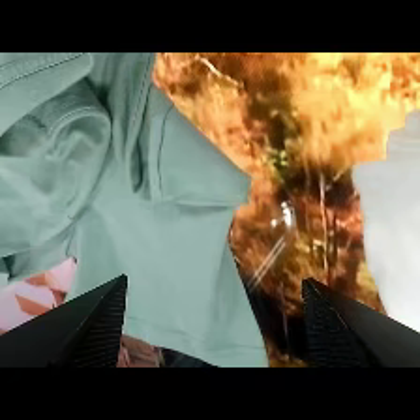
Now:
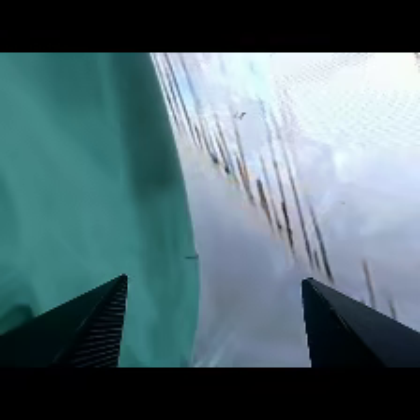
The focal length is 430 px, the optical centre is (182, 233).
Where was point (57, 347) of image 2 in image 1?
on the gripper
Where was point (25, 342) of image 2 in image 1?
on the gripper
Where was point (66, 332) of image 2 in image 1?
on the gripper
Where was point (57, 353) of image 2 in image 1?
on the gripper
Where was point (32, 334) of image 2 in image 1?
on the gripper
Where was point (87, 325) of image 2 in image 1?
on the gripper
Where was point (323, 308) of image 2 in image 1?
on the gripper
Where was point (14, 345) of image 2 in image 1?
on the gripper
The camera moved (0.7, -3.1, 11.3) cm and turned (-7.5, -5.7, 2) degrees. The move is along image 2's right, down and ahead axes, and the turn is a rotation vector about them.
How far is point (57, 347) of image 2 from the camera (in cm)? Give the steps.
Match in image 1: it moves with the camera, so can't triangulate
Estimated depth ≈ 12.3 cm
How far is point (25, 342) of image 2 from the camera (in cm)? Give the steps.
Match in image 1: it moves with the camera, so can't triangulate
Estimated depth ≈ 11.4 cm
